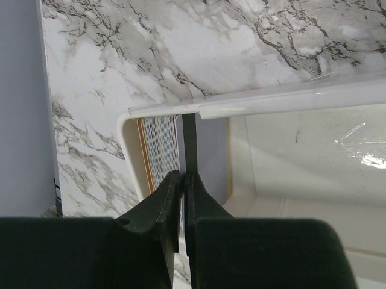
Judging by eye, the white tray at x=271, y=99 is 9.9 centimeters from the camera.
Judging by eye, the credit card at x=190, y=141 is 14.9 centimeters from the camera.
The 3D distance between the white tray at x=271, y=99 and the credit card at x=190, y=141 comes to 6.3 centimeters.
In this image, the depth of point x=50, y=276 is roughly 2.9 centimeters.
A straight line from point x=12, y=77 to point x=298, y=152 would be 34.5 centimeters long.
Looking at point x=331, y=69 and point x=42, y=107, what sits nearer the lens is point x=331, y=69.
The nearer to the camera, of point x=12, y=77 and point x=298, y=152, is point x=298, y=152.
From the viewpoint of this photo, point x=65, y=101 is 27.9 centimeters away.
